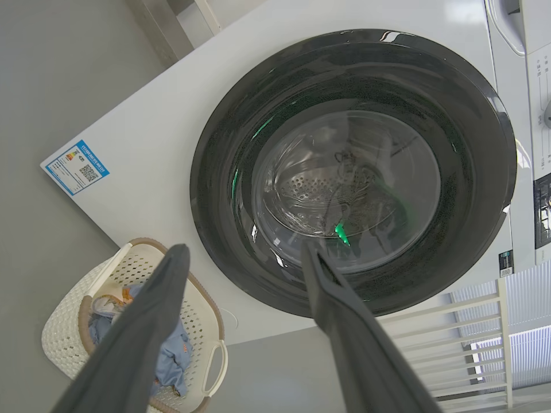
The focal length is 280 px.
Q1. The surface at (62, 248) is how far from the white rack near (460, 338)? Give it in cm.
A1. 223.5 centimetres

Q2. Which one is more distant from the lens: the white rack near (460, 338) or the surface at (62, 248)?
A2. the white rack near (460, 338)

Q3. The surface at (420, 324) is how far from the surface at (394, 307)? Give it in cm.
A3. 155.1 centimetres

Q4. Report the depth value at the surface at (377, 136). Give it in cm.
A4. 43.0 centimetres

